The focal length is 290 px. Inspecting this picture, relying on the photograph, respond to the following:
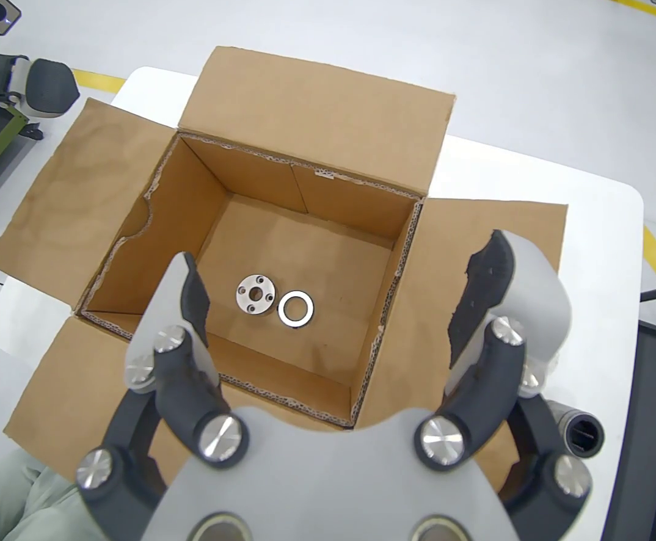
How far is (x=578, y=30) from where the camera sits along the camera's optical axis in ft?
3.987

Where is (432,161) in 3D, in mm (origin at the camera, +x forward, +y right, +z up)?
(288, 105, 112)

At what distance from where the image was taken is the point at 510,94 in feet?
3.877

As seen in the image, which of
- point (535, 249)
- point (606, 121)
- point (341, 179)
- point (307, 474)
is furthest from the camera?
point (606, 121)

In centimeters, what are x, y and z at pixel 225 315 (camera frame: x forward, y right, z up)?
(44.5, -15.6, -6.7)

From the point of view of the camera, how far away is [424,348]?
24.9 centimetres

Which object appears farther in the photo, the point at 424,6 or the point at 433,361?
the point at 424,6

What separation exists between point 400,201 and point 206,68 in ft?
0.944

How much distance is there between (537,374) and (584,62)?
191.7 centimetres

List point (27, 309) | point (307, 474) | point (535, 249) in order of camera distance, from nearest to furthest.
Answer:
point (307, 474) → point (535, 249) → point (27, 309)

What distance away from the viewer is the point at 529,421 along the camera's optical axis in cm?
7.4

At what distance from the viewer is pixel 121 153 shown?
327mm

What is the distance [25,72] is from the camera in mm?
230

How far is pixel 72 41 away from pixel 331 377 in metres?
2.374

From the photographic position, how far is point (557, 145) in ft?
3.640

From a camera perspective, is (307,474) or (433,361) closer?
(307,474)

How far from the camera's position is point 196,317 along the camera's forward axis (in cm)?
9.9

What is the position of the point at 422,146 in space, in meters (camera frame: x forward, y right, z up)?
(0.290, 0.096, 0.129)

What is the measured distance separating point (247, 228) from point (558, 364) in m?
0.503

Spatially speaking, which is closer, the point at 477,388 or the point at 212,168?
the point at 477,388

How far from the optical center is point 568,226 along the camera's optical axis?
43.0 cm

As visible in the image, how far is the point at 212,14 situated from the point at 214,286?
5.950 ft

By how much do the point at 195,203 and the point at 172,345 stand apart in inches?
14.98
